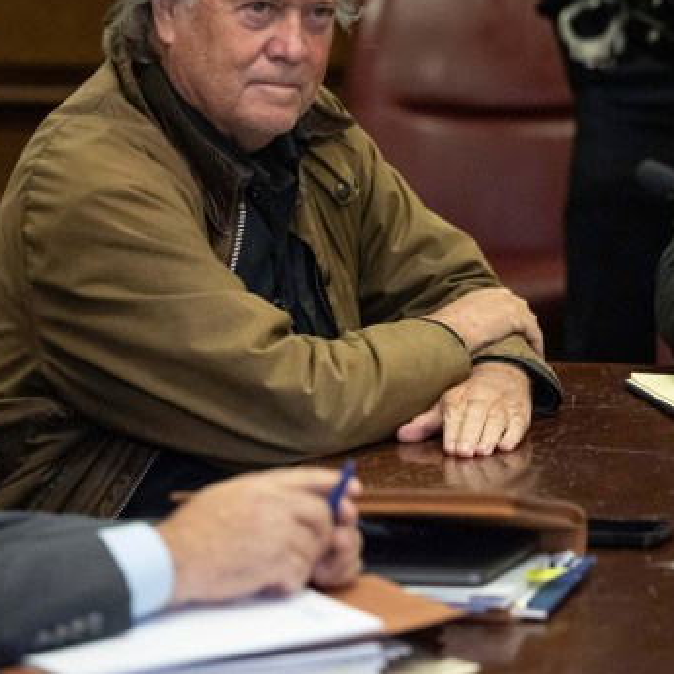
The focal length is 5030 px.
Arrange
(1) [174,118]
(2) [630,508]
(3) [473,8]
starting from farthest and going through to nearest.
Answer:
1. (3) [473,8]
2. (1) [174,118]
3. (2) [630,508]

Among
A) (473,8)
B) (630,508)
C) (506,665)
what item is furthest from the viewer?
(473,8)

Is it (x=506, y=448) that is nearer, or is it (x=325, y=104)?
(x=506, y=448)

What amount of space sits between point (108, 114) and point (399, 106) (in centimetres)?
440

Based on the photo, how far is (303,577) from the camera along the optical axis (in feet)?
13.1

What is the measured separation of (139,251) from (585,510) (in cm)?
94

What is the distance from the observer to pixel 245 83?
606cm

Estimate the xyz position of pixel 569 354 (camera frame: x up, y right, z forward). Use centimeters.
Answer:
(-3, 42, 904)

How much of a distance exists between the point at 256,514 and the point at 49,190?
1.83 meters

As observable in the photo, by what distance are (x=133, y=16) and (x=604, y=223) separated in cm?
260

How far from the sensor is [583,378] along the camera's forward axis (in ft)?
21.1

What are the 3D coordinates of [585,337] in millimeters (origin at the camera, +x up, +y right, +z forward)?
(0, 440, 8920)

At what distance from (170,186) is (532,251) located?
15.0ft

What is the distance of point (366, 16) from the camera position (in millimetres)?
10412

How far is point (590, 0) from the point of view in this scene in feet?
28.6

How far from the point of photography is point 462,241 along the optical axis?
21.9 ft

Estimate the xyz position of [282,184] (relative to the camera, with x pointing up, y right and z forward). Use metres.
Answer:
(0.19, -0.07, 6.24)

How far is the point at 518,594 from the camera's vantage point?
4.27m

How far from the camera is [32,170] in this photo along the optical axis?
230 inches

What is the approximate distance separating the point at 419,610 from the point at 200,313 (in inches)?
63.0

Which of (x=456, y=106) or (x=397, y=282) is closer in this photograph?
(x=397, y=282)

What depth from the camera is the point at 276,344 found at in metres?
5.60
